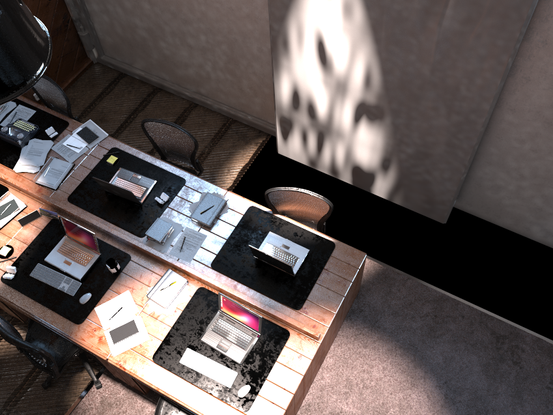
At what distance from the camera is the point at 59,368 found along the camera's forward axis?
16.7 feet

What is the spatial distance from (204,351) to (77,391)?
1409mm

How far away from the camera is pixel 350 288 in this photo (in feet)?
15.4

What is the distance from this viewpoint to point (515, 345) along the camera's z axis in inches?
201

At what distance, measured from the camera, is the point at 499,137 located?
15.9 feet

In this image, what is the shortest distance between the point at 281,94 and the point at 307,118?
1.09 feet

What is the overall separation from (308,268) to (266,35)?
220 cm

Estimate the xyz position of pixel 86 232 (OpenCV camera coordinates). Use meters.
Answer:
(-1.53, 0.20, 4.72)

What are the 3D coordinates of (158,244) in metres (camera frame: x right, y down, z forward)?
(-1.00, 0.31, 4.95)

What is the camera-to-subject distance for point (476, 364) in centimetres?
504

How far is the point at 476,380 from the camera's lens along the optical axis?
4967 mm

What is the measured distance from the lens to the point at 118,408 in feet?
16.3

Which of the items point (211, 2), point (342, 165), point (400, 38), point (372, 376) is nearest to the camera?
point (400, 38)

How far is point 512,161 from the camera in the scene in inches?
196

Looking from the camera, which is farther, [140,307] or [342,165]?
[342,165]

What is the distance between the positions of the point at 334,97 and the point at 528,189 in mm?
1955

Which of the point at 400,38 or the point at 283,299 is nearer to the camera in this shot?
the point at 400,38

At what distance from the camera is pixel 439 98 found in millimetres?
4375

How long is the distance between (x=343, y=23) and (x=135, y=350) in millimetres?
2938

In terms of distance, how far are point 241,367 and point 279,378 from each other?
0.30m

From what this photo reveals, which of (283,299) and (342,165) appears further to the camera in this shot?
(342,165)

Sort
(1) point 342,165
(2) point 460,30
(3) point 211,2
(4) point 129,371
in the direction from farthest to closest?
1. (1) point 342,165
2. (3) point 211,2
3. (4) point 129,371
4. (2) point 460,30

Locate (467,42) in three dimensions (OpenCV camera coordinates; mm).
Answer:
(1302, -1121, 3853)
